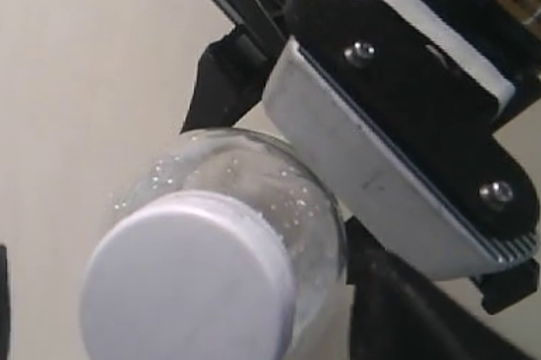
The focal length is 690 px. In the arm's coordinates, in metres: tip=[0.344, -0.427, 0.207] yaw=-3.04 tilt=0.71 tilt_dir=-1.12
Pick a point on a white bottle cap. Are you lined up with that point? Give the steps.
White bottle cap: pixel (184, 310)
Where the gripper would land, going straight down: (206, 302)
Offset right in the image ≈ -0.004 m
Offset up in the image ≈ -0.002 m
Image right, in the arm's axes = (cos(yaw), sin(yaw)) = (cos(-3.04), sin(-3.04)) = (-0.995, -0.101)
Image up, in the arm's axes = (-sin(yaw), cos(yaw)) = (0.101, -0.995)
Move = offset right * image right + offset up * image up = -0.004 * (-0.995, -0.101) + (-0.002) * (0.101, -0.995) = (0.004, 0.002) m
Goal = tip + move = (0.344, -0.427) + (0.004, 0.002) = (0.348, -0.425) m
Distance to move = sqrt(0.004^2 + 0.002^2) = 0.004 m
Lined up (within 0.02 m)? 0.004 < 0.02, so yes
